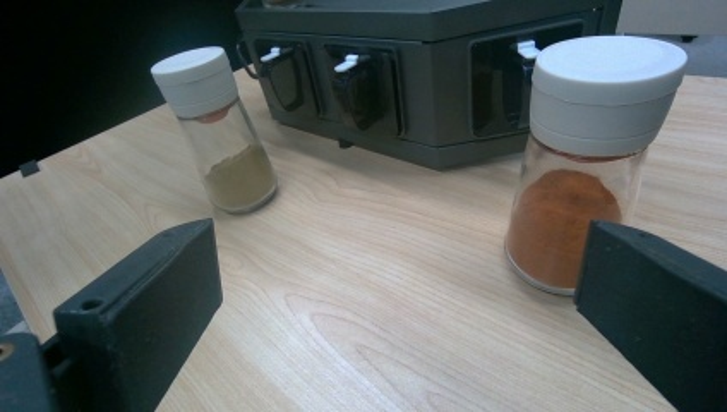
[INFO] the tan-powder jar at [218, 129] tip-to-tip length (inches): 6.1
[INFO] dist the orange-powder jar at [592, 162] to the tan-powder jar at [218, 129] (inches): 10.9
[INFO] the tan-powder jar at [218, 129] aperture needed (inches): 2.2
